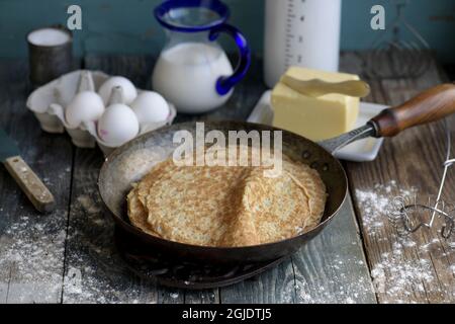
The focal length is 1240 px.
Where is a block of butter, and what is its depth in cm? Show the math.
Pixel: (314, 108)
Edges: (272, 101), (358, 111)
Span in pixels = sqrt((358 - 272)^2 + (111 - 101)^2) = 87 px
Real span: about 9.8 cm
Distance = focal length * real span / span in pixels = 1240 * 9.8 / 87 = 139.7 cm
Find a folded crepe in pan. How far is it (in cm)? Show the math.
Pixel: (226, 203)
Edges: (129, 205), (324, 200)
Span in pixels = sqrt((324 - 129)^2 + (205 - 200)^2) = 195 px
Real span: about 19.5 cm
Distance = focal length * real span / span in pixels = 1240 * 19.5 / 195 = 124.0 cm
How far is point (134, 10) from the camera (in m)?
1.616
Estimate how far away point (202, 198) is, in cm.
125.3
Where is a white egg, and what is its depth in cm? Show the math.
Pixel: (117, 125)
Edges: (106, 143), (127, 106)
Span in pixels = sqrt((127 - 106)^2 + (143 - 106)^2) = 43 px
Real span: about 4.7 cm
Distance = focal length * real span / span in pixels = 1240 * 4.7 / 43 = 135.5 cm
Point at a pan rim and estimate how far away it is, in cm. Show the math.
Pixel: (218, 248)
Edges: (99, 189), (346, 197)
Span in pixels = sqrt((346 - 99)^2 + (197 - 189)^2) = 247 px
Real span: about 23.6 cm
Distance = focal length * real span / span in pixels = 1240 * 23.6 / 247 = 118.5 cm
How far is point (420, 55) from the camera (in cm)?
165.6
